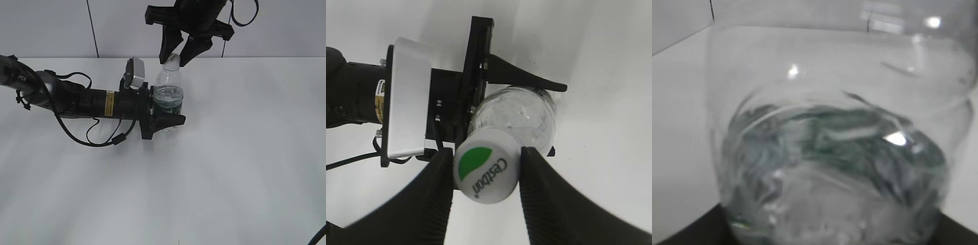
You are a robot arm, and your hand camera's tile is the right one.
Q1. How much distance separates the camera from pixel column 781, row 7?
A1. 25.0 in

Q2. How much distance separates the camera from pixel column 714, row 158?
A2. 9.3 in

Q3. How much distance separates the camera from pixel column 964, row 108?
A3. 12.6 in

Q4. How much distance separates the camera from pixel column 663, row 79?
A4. 14.6 in

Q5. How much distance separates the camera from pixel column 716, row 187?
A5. 8.1 in

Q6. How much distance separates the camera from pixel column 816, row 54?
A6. 18.8 in

